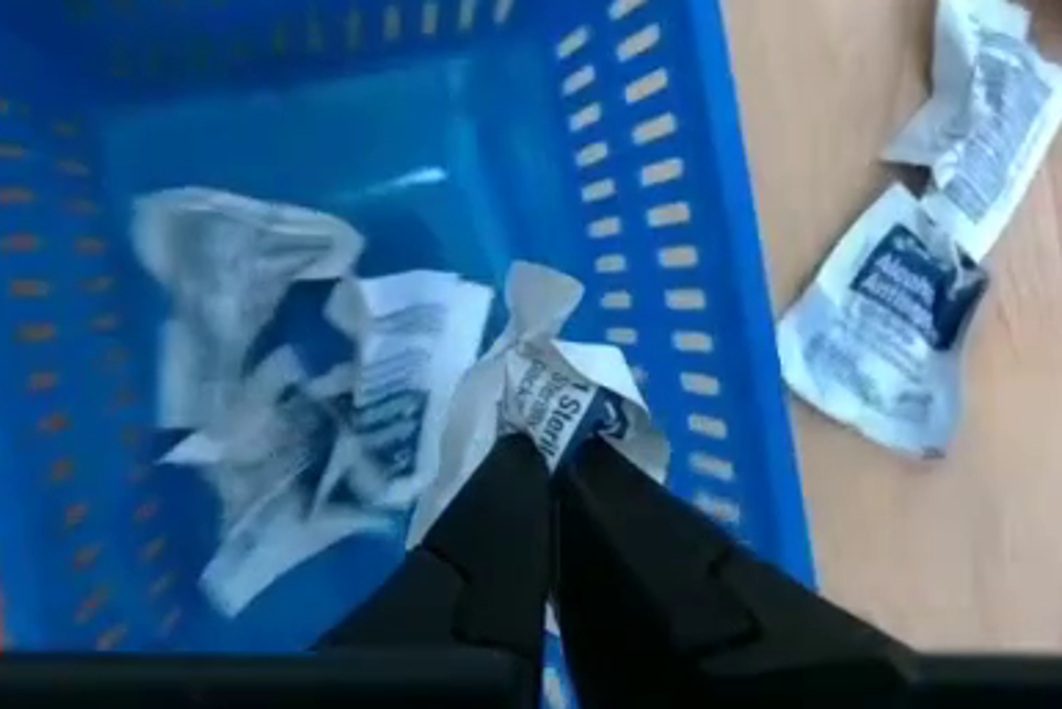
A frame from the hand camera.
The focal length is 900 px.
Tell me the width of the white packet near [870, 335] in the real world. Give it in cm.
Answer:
approximately 3.8 cm
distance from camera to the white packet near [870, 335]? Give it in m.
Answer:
approximately 0.187 m
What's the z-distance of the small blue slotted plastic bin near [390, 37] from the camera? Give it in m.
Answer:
approximately 0.167 m
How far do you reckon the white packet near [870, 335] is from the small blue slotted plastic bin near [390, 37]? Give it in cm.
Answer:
approximately 11.6 cm
